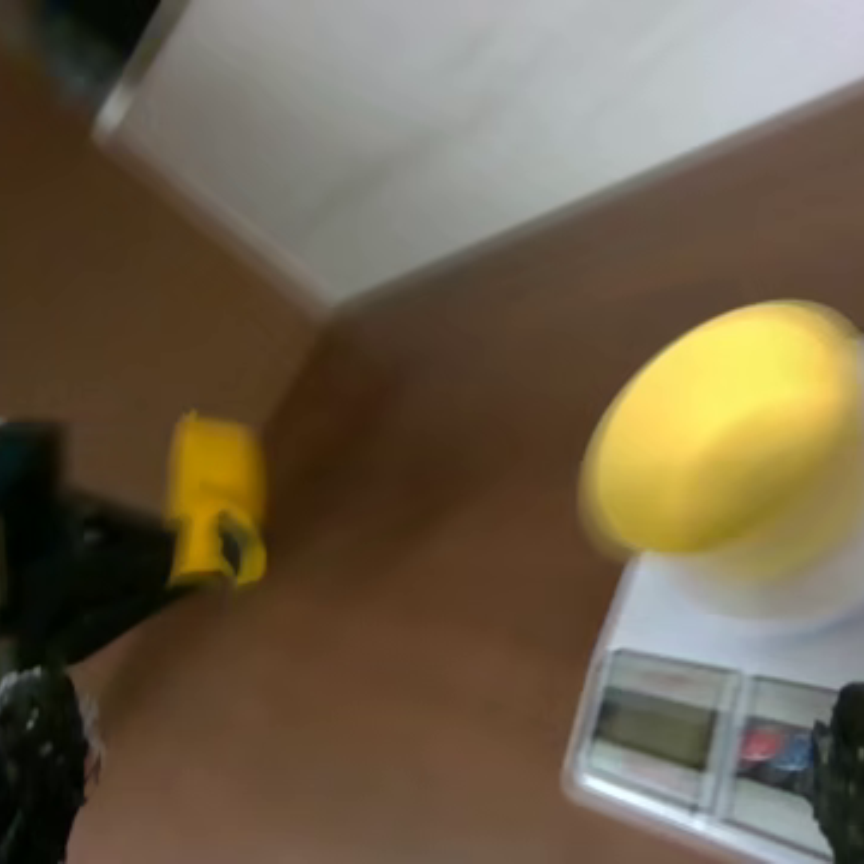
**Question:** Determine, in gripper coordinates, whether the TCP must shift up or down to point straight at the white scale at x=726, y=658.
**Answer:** down

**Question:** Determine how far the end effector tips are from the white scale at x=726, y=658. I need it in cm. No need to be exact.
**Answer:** 25 cm

